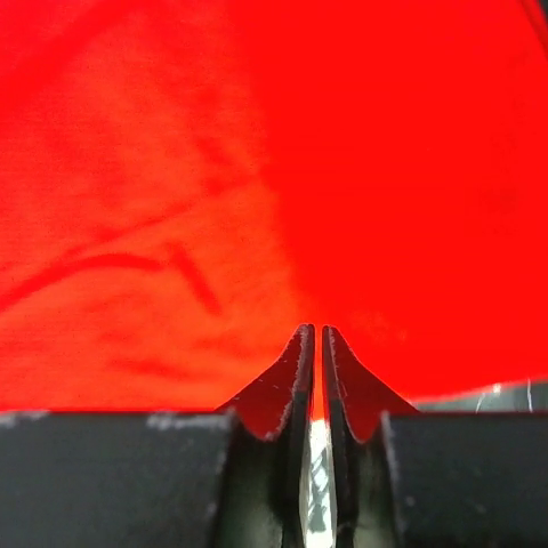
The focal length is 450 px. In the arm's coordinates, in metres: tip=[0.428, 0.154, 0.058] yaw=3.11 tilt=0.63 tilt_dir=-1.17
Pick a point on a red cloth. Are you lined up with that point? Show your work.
Red cloth: pixel (192, 179)
Spot straight below the gripper: (347, 296)
Gap right in the picture: about -0.068 m
Gap up in the picture: about 0.047 m
Picture right, in the arm's axes = (cos(yaw), sin(yaw)) = (cos(3.11), sin(3.11)) = (-1.000, 0.032)
Picture up, in the arm's axes = (-sin(yaw), cos(yaw)) = (-0.032, -1.000)
Move = gap right * picture right + gap up * picture up = -0.068 * (-1.000, 0.032) + 0.047 * (-0.032, -1.000) = (0.066, -0.049) m
New position = tip + move = (0.428, 0.154) + (0.066, -0.049) = (0.494, 0.105) m
Length of the move = sqrt(0.066^2 + (-0.049)^2) = 0.082 m
Lined up (within 0.02 m)? 0.082 >= 0.02, so no
